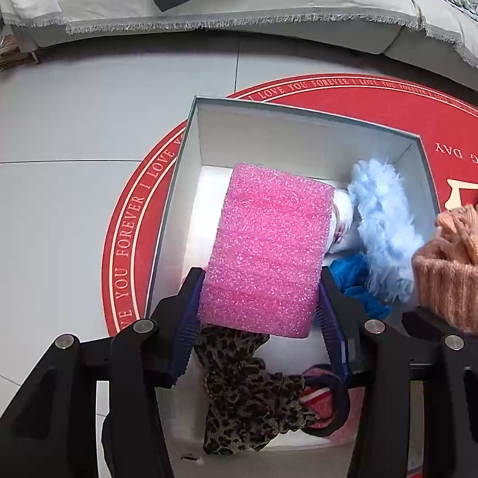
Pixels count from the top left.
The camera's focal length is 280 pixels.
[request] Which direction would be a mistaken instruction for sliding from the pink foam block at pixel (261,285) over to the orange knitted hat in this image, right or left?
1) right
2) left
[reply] 2)
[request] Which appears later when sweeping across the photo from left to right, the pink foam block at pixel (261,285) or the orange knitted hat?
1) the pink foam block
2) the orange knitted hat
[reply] 2)
